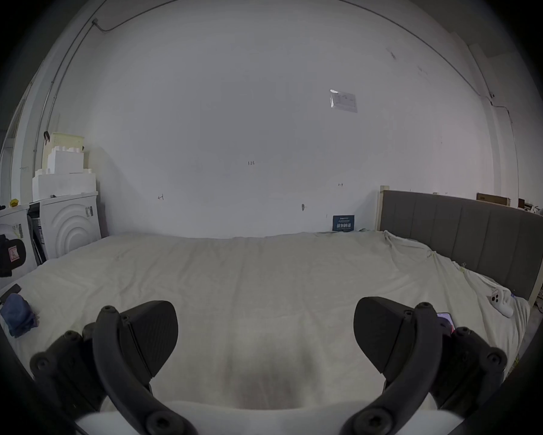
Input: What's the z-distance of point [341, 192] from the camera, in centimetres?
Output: Point [341, 192] has a depth from the camera of 113.0 centimetres.
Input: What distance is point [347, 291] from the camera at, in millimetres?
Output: From the lens, point [347, 291] is about 457 millimetres away.
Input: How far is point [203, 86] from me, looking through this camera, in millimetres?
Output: The range from the camera to point [203, 86] is 909 millimetres.
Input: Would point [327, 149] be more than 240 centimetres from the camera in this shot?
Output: No
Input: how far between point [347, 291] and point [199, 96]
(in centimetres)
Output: The actual distance between point [347, 291] and point [199, 96] is close to 135.8 centimetres.
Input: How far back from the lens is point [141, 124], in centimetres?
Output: From the viewpoint of this photo, point [141, 124] is 90.8 centimetres away.
